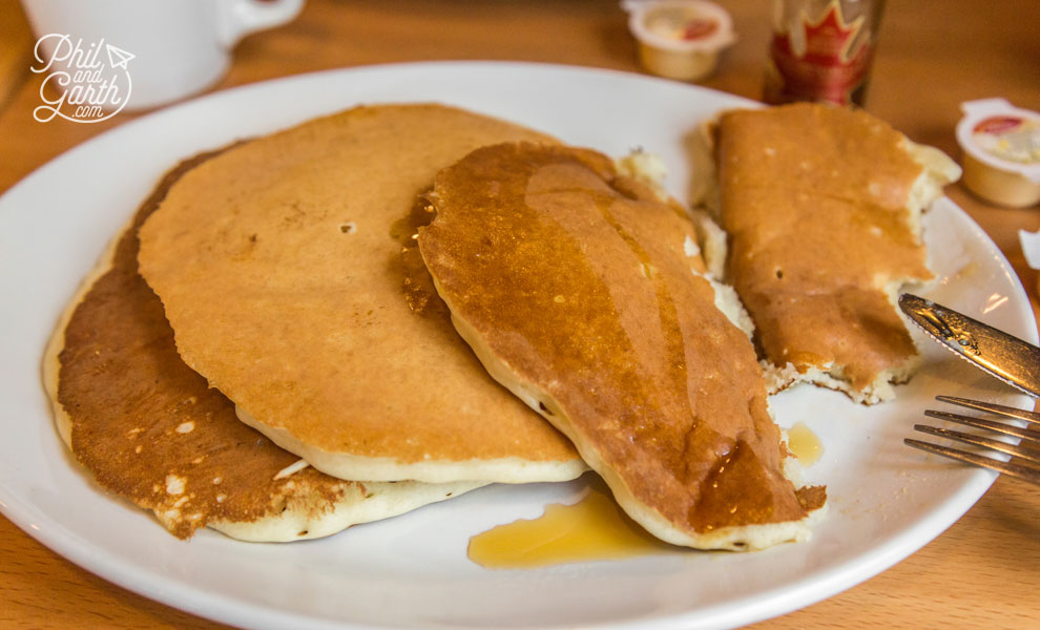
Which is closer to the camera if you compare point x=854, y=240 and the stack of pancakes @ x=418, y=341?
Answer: stack of pancakes @ x=418, y=341
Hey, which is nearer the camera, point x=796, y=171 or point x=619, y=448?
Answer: point x=619, y=448
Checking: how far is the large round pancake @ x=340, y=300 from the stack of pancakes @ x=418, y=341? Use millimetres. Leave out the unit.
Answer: 29
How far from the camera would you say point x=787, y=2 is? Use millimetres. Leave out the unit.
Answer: 463
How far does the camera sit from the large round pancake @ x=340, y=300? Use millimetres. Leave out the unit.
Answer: 333
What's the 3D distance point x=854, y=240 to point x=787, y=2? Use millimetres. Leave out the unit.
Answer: 131
